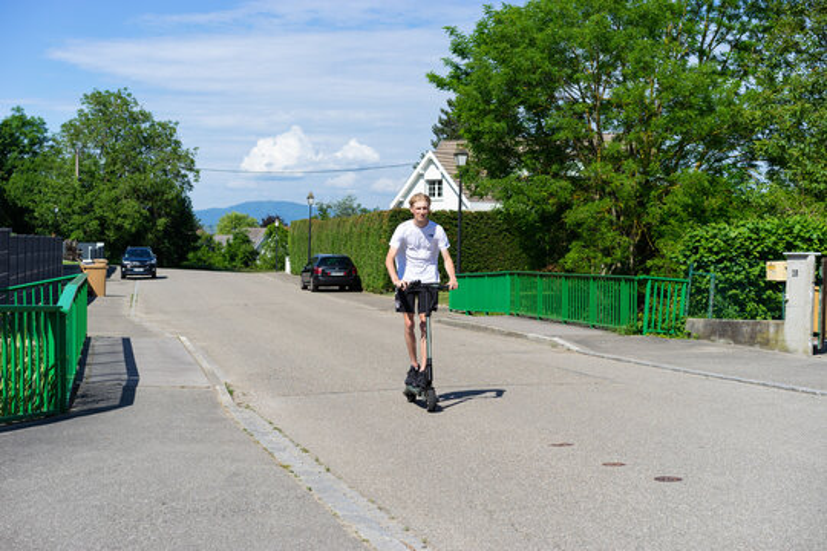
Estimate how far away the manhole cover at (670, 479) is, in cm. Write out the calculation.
Opposite edges: (654, 479), (682, 479)
Real span ≈ 18.2 cm
Span in the image = 682 − 654 = 28 px
Focal length ≈ 860 px
Distance from the camera = focal length × real span ÷ span in the image = 860 × 18.2 ÷ 28 = 559.0 cm
